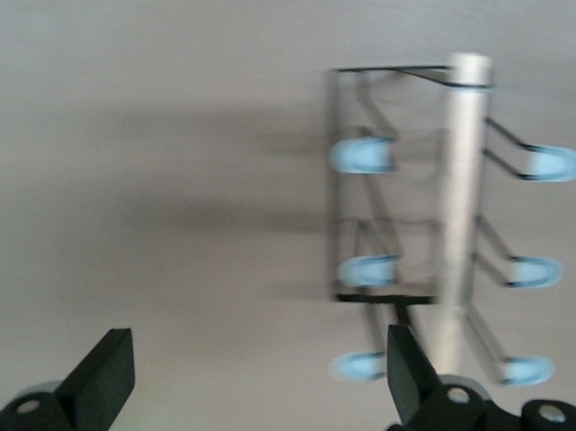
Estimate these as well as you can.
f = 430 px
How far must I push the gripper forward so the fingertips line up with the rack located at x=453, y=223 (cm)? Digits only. 24.0
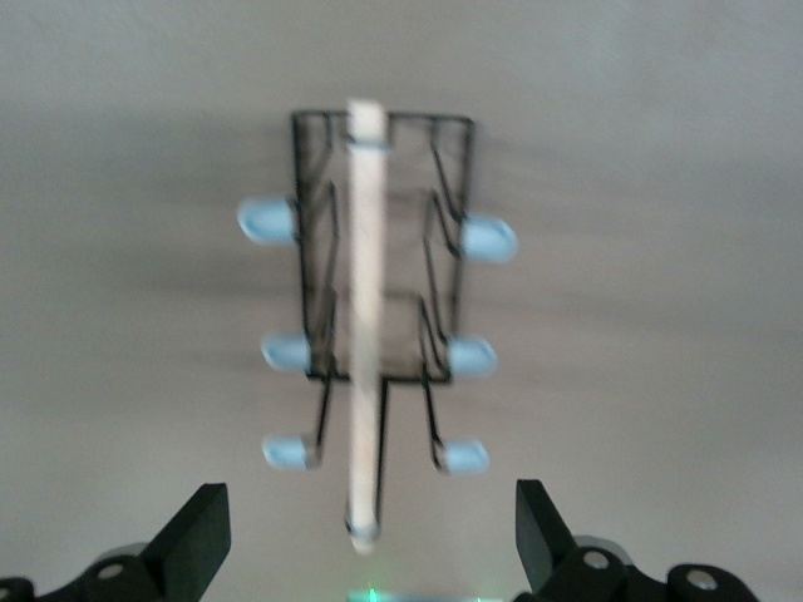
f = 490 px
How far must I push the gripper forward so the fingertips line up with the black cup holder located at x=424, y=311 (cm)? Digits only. 25.9
